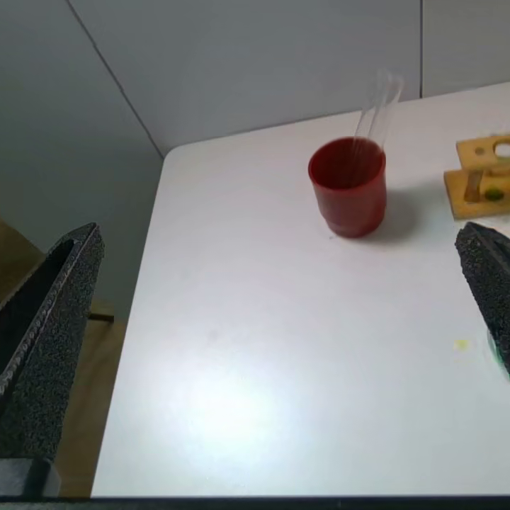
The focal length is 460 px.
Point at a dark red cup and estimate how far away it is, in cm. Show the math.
Location: (346, 168)
Edge pixels: (347, 137), (347, 236)
Size in pixels = 236 - 137 = 99 px
Real size ≈ 11.1 cm
Distance = focal length × real size / size in pixels = 460 × 11.1 / 99 = 51.6 cm
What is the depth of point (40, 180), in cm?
84.3
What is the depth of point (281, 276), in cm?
53.6
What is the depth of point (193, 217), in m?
0.632
